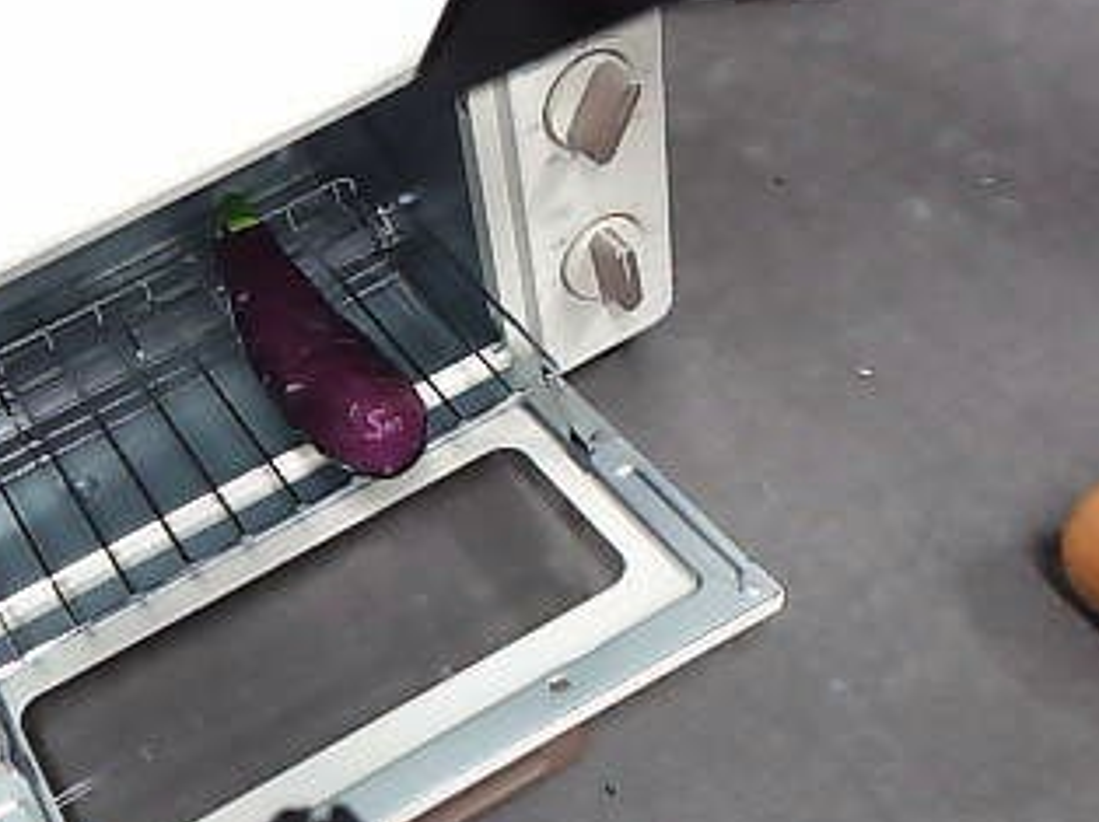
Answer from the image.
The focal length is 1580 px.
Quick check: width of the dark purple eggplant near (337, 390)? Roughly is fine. 4 cm
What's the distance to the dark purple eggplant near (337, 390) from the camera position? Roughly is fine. 56 cm
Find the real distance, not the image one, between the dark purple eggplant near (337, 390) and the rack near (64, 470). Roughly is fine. 17 cm
